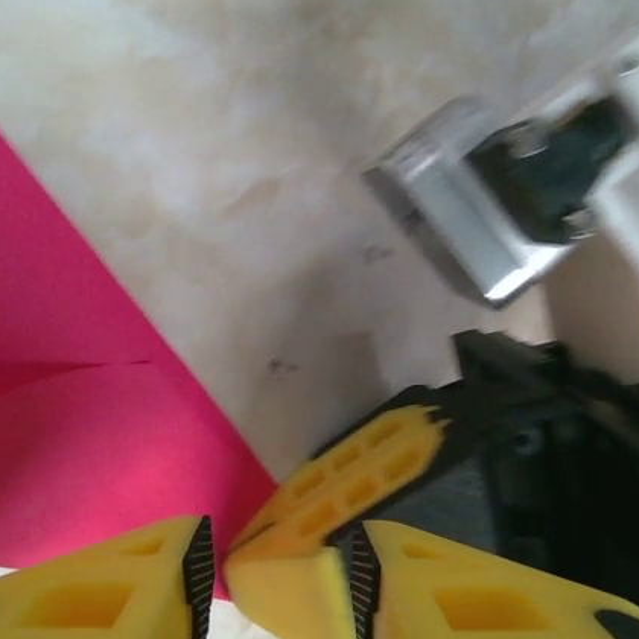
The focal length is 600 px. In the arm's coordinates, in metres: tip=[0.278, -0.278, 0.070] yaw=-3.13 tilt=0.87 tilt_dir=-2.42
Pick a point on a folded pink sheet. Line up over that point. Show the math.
Folded pink sheet: at (2, 400)
Where the gripper would land: (128, 495)
Gap right in the image ~ -0.028 m
Gap up in the image ~ 0.021 m
Image right, in the arm's axes = (cos(yaw), sin(yaw)) = (cos(-3.13), sin(-3.13)) = (-1.000, -0.012)
Image up, in the arm's axes = (-sin(yaw), cos(yaw)) = (0.012, -1.000)
Move = gap right * image right + gap up * image up = -0.028 * (-1.000, -0.012) + 0.021 * (0.012, -1.000) = (0.028, -0.021) m
Target = tip + move = (0.278, -0.278) + (0.028, -0.021) = (0.306, -0.299) m
Distance to move = sqrt(0.028**2 + (-0.021)**2) = 0.035 m
Lined up before moving (within 0.02 m)? 0.035 >= 0.02, so no
